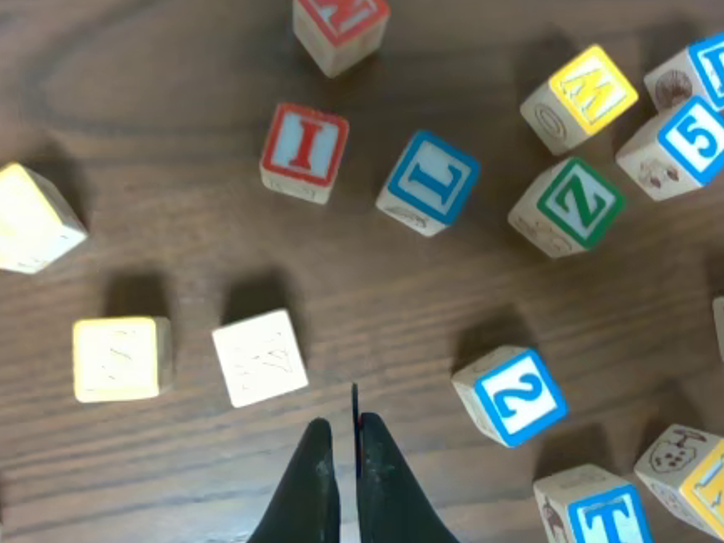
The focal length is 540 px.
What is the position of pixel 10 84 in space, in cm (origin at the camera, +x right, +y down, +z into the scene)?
(-15.6, -8.3, 23.1)

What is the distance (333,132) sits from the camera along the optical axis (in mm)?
217

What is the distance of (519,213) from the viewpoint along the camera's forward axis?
24.2 centimetres

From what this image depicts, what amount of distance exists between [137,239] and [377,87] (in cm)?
12.9

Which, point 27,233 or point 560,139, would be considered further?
point 560,139

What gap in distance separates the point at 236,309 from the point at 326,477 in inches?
6.69

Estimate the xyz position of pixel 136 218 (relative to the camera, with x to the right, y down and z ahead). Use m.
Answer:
(-0.099, -0.024, 0.233)

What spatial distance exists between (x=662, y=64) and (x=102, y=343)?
274 millimetres

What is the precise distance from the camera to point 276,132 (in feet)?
0.702

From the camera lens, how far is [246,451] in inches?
9.06

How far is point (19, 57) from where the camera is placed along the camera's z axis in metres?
0.232

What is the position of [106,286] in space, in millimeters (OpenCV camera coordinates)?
(-111, 7, 229)

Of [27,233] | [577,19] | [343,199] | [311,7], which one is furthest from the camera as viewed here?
[577,19]

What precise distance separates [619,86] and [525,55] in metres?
0.049

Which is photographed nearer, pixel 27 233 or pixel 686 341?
pixel 27 233

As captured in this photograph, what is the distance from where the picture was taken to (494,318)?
0.250 meters

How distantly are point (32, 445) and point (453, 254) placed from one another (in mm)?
199

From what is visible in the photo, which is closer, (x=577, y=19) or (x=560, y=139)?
(x=560, y=139)

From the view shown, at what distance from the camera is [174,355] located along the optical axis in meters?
0.230

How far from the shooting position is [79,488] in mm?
220

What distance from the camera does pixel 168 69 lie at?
241 mm

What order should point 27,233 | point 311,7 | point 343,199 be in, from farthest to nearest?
point 343,199 → point 311,7 → point 27,233
